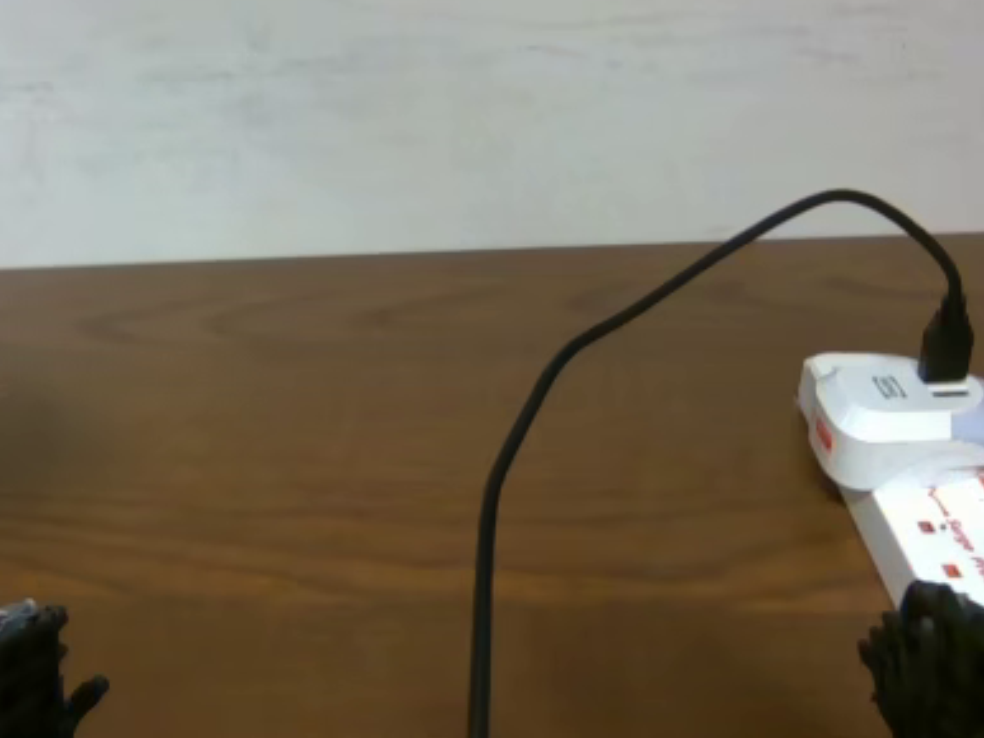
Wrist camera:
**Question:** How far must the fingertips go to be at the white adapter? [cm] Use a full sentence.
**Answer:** Distance from the claw tips to the white adapter is estimated at 28.0 centimeters.

